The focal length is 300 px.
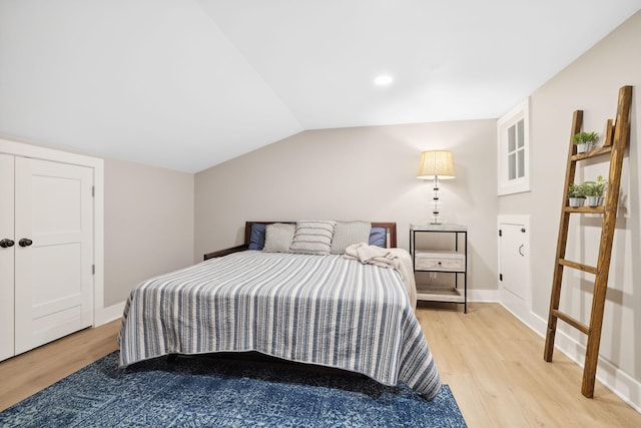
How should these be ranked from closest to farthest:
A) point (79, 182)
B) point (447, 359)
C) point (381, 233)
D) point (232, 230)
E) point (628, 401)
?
1. point (628, 401)
2. point (447, 359)
3. point (79, 182)
4. point (381, 233)
5. point (232, 230)

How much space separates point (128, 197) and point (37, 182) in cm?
88

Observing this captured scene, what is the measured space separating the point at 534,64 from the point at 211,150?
3.38 meters

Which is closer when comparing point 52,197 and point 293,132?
point 52,197

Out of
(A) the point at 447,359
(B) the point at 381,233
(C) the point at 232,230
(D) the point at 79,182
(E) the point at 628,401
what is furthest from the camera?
(C) the point at 232,230

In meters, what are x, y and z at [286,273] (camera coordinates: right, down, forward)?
(-0.26, 0.47, 2.34)

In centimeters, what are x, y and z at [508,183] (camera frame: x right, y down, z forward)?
(208, -33, 329)

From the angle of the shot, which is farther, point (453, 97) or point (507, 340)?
point (453, 97)

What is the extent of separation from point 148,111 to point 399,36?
2.05 metres

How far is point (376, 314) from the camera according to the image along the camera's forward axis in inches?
65.4

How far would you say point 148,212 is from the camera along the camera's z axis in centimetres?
347

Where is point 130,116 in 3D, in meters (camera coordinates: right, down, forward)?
(-1.57, -0.80, 2.46)

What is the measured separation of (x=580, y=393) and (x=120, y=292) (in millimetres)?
3875

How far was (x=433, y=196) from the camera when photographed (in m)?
3.71

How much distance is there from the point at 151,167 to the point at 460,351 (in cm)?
366

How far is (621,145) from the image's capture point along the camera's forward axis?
165 centimetres

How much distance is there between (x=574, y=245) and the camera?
7.02 ft

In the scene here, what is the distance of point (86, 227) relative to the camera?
2721 mm

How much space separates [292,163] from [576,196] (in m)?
3.02

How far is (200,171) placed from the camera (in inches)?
170

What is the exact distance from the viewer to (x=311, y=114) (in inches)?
136

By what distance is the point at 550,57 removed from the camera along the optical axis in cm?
217

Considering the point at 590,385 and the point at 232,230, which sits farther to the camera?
the point at 232,230
